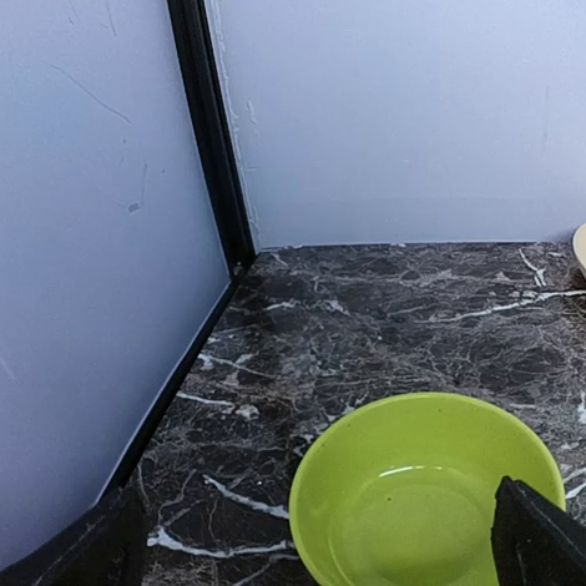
Turn this picture through a full turn: is the green bowl @ <397, 485> then on the right or left of it?

right

Of the two sideways gaps around the green bowl @ <397, 485>, is the gap to the left border the smaller one?

no

